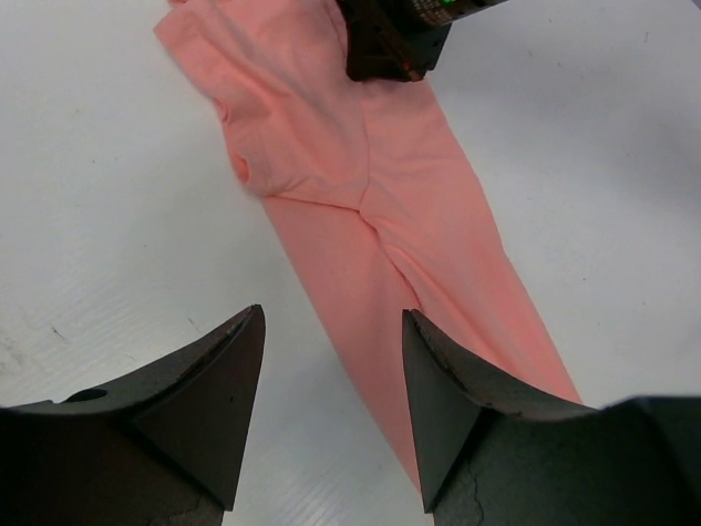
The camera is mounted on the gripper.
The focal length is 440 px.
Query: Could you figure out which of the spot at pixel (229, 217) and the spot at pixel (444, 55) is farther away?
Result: spot at pixel (444, 55)
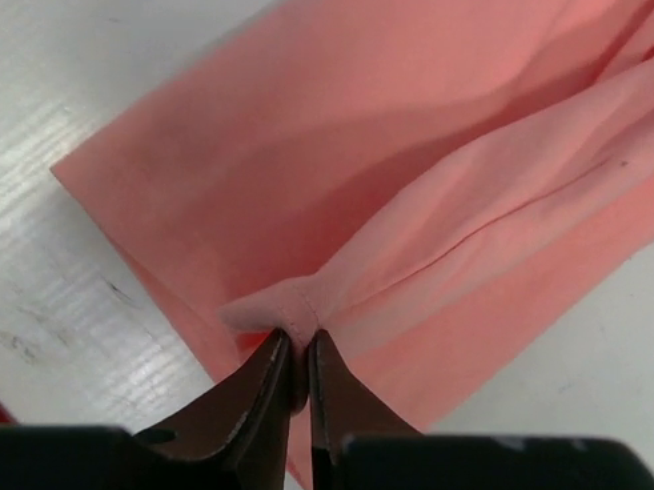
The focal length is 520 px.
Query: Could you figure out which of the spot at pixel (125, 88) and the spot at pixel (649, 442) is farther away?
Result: spot at pixel (649, 442)
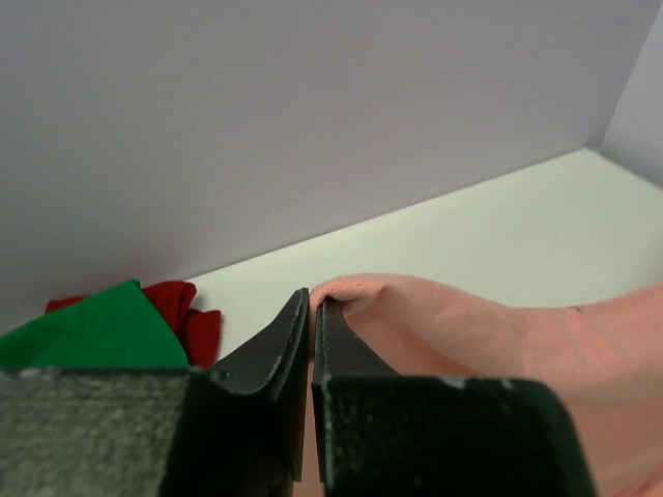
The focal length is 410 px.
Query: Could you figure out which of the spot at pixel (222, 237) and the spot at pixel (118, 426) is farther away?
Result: spot at pixel (222, 237)
